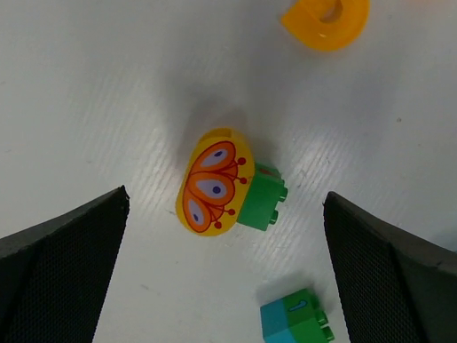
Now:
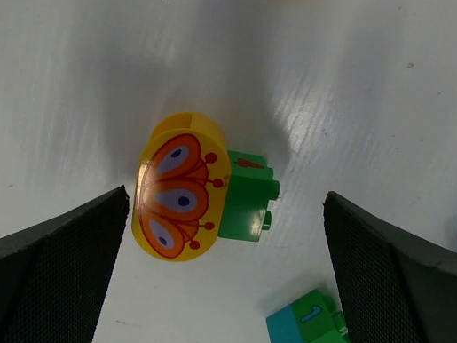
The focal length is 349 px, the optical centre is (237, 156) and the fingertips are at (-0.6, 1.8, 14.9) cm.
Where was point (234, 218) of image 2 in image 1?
[250, 209]
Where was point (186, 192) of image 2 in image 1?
[220, 183]
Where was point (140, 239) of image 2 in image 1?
[180, 213]
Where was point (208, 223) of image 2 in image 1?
[231, 210]
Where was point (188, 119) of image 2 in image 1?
[229, 132]
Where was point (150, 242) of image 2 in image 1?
[186, 216]
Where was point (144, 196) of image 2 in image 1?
[189, 181]
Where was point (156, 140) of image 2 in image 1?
[205, 143]
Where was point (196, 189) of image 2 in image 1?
[227, 182]
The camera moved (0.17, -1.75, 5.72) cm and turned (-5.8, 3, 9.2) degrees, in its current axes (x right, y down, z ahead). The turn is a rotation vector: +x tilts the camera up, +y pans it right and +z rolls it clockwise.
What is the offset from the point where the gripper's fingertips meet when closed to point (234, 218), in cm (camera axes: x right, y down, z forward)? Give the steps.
Match in image 1: (250, 209)
Lens distortion: small
With the camera's turn undone = (250, 209) rotated by (5.8, -3, -9.2) degrees = (237, 172)
Parallax in y = 172 - 218 = -46 px
Pixels from centre = 172 - 156 = 16 px
Depth = (focal length * move down - pixels from centre * move ahead) / parallax = (349 * (-1.75) - 16 * 5.72) / (-46) = (-610.75 - 91.52) / (-46) = -702.27 / (-46) = 15.3 cm
Right of the camera = (x - centre x) * depth / focal length = (234 - 237) * 15.3 / 349 = -0.1 cm
Down from the camera = (y - centre y) * depth / focal length = (218 - 156) * 15.3 / 349 = 2.7 cm
Offset = (right, down, depth) - fingertips = (-0.1, 2.7, 15.3) - (-0.6, 1.8, 14.9) = (0.5, 0.9, 0.4) cm
Would closing now pinch that exact spot? yes
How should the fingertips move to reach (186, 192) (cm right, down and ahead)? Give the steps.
Match in image 1: (220, 183)
Lens distortion: small
With the camera's turn undone = (220, 183) rotated by (5.8, -3, -9.2) degrees = (203, 152)
Parallax in y = 152 - 192 = -40 px
Pixels from centre = 152 - 156 = -4 px
Depth = (focal length * move down - pixels from centre * move ahead) / parallax = (349 * (-1.75) - (-4) * 5.72) / (-40) = (-610.75 - (-22.88)) / (-40) = -587.87 / (-40) = 14.7 cm
Right of the camera = (x - centre x) * depth / focal length = (186 - 237) * 14.7 / 349 = -2.1 cm
Down from the camera = (y - centre y) * depth / focal length = (192 - 156) * 14.7 / 349 = 1.5 cm
Offset = (right, down, depth) - fingertips = (-2.1, 1.5, 14.7) - (-0.6, 1.8, 14.9) = (-1.5, -0.3, -0.2) cm
Would closing now pinch that exact spot? yes
